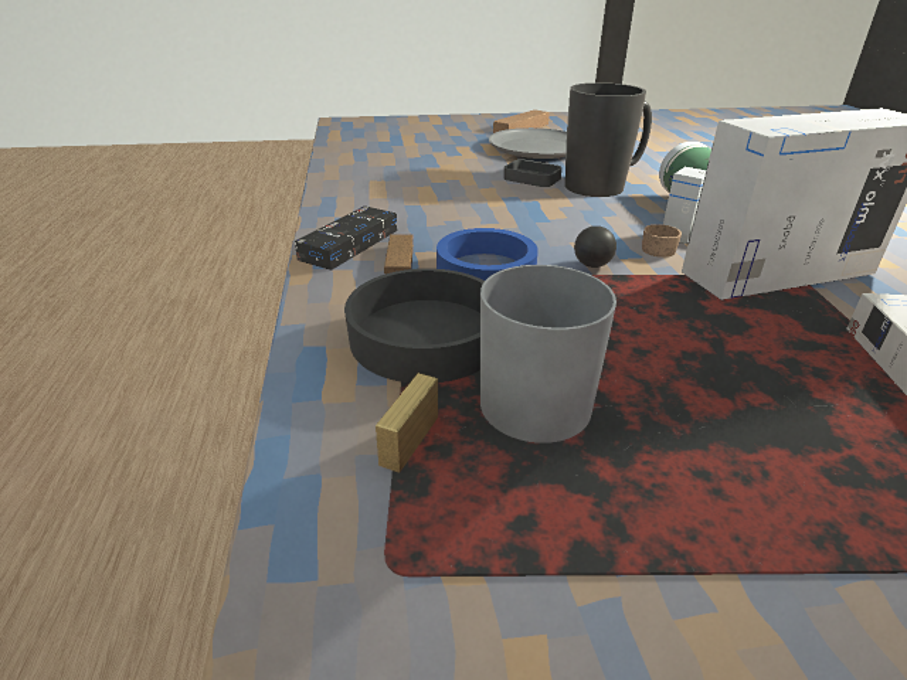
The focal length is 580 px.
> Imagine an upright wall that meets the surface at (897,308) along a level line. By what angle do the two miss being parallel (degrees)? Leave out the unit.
90
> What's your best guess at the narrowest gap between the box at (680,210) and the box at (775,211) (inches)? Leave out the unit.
2.3
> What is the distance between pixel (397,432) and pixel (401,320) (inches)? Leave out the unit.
6.6
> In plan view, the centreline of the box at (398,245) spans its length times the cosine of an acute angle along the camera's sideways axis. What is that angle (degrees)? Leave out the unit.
89
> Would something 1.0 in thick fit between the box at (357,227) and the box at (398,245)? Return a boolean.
False
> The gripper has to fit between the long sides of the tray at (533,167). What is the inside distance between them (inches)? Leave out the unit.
1.9
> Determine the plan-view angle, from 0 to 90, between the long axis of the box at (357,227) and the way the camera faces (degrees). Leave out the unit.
29
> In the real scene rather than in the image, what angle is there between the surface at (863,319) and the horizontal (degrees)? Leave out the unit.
90
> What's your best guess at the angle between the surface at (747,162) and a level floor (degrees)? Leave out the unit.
90
